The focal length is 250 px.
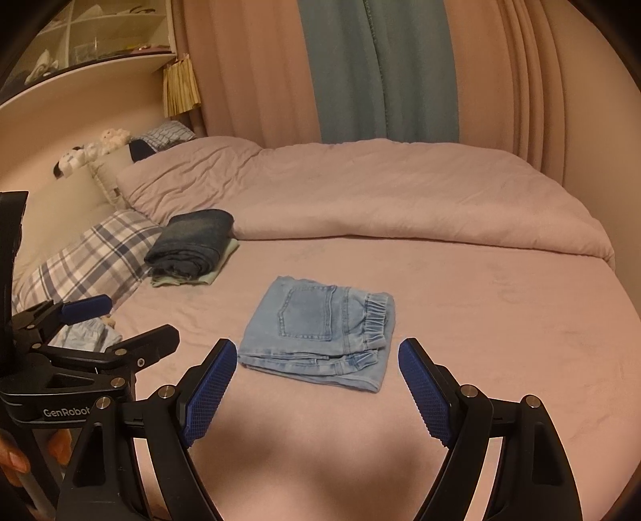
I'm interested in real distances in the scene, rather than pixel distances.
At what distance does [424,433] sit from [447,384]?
0.702ft

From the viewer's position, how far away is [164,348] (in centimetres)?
16.3

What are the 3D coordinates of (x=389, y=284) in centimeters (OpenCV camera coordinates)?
(12.5, 2.3, 43.7)

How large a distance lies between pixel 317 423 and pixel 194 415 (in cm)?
23.5

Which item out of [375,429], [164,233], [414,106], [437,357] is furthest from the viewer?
[414,106]

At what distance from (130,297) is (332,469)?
2.127 feet

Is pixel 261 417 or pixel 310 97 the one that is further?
pixel 310 97

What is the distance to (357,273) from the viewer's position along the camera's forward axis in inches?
18.87

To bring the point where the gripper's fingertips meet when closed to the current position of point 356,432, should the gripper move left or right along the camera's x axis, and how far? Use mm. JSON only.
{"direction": "right", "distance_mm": 41}

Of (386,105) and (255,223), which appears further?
(386,105)

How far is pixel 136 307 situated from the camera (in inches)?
19.81

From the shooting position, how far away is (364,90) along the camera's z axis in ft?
3.364

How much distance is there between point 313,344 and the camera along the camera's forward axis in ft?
1.091

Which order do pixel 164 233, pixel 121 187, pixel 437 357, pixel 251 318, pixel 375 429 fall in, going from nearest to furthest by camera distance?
pixel 375 429 → pixel 437 357 → pixel 251 318 → pixel 164 233 → pixel 121 187

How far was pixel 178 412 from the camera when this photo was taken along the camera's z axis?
0.066 metres

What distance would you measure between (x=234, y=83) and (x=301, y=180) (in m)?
1.039

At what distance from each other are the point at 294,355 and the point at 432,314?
8.70 inches

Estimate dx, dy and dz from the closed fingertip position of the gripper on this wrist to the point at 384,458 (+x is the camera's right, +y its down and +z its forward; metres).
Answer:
(0.069, 0.167, 0.081)

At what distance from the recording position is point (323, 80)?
1.047 meters

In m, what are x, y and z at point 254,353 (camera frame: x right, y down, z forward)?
(-0.096, 0.121, 0.347)

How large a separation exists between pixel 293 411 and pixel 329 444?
65mm

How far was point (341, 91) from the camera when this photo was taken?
1.064 m

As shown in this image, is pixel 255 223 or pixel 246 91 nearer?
pixel 255 223

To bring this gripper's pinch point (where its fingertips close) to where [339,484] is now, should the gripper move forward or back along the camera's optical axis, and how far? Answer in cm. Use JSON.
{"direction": "forward", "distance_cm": 6.4}

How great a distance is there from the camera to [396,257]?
0.496 metres

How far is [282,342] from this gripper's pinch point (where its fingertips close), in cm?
23.7

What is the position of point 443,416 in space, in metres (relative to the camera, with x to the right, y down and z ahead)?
(0.043, 0.050, 0.068)
